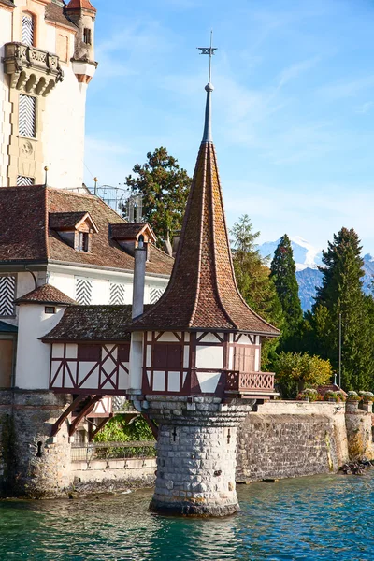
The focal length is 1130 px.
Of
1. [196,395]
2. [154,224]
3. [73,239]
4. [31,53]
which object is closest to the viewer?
[196,395]

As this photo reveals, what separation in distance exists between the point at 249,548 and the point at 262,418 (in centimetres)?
1909

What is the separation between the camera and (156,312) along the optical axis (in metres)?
37.4

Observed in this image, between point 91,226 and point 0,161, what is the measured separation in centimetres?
1164

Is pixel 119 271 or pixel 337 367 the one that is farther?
pixel 337 367

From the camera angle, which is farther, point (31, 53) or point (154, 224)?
point (154, 224)

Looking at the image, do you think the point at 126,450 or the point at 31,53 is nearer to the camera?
the point at 126,450

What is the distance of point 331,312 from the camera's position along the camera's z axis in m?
75.7

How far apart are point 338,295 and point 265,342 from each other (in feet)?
28.4

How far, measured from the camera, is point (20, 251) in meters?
43.4

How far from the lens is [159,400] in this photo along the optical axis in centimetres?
3681

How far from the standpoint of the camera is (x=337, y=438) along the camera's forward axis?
5825 centimetres

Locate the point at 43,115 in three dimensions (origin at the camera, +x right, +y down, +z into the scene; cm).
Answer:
(-719, -827, 5688)

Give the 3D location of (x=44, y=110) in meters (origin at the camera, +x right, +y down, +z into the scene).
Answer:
(-7.15, -8.51, 56.94)

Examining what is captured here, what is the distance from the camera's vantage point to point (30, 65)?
181 feet

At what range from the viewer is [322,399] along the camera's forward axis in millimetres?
60500

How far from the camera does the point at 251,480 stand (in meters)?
49.0

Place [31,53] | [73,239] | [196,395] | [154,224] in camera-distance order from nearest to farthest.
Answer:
[196,395], [73,239], [31,53], [154,224]

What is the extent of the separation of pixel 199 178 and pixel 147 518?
11.6 m

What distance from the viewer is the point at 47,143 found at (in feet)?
190

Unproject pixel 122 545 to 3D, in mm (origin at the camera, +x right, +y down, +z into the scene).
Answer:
(-1818, 7525, 32219)

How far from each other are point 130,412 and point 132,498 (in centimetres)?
512

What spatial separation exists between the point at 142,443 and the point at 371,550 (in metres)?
14.2
